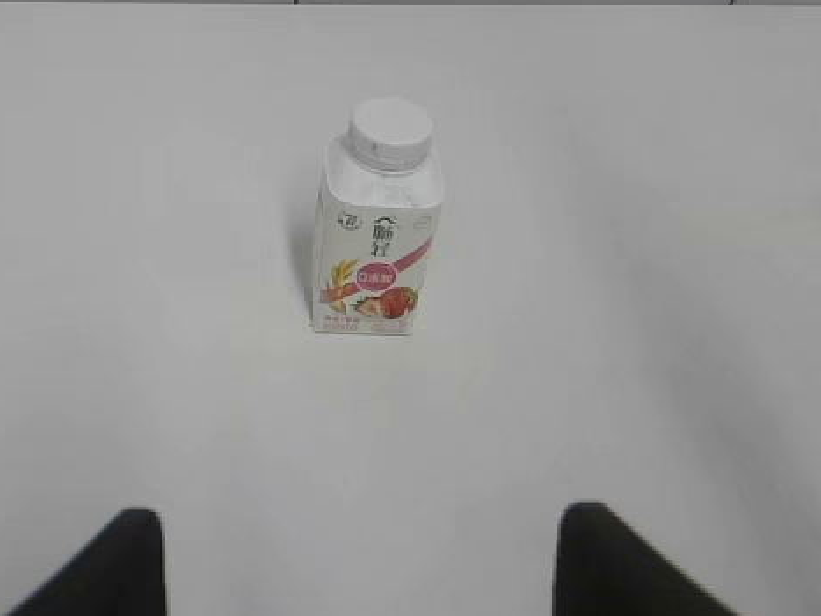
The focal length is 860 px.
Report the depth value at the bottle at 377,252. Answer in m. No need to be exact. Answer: Close to 0.42 meters.
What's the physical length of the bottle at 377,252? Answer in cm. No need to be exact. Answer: It comes to about 12 centimeters.
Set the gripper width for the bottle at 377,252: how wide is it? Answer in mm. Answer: Roughly 59 millimeters.
